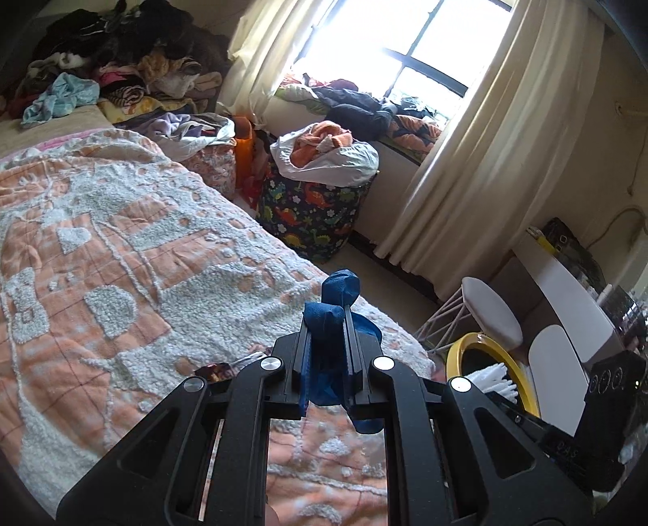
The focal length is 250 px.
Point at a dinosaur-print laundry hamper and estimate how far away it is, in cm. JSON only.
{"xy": [314, 218], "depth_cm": 111.0}
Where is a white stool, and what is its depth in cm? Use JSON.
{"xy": [476, 300], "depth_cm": 73.8}
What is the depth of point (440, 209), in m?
1.16
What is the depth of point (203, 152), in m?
1.02
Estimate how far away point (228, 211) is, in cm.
36.1
